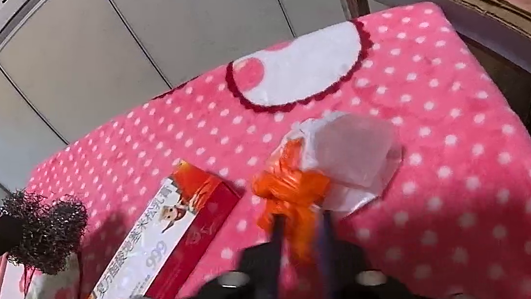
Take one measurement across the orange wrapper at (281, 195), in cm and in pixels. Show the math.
Real size ≈ 2.7 cm
Opposite edges: (252, 188), (317, 204)
Size in pixels = √((317 - 252)² + (204 - 188)²) = 67 px
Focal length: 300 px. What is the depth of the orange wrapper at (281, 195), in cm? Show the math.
Depth = focal length × real size / size in pixels = 300 × 2.7 / 67 = 12.1 cm
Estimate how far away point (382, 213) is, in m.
0.14
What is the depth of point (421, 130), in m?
0.16
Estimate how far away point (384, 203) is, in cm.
14.0
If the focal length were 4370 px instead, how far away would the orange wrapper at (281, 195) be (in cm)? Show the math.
Depth = focal length × real size / size in pixels = 4370 × 2.7 / 67 = 176.1 cm
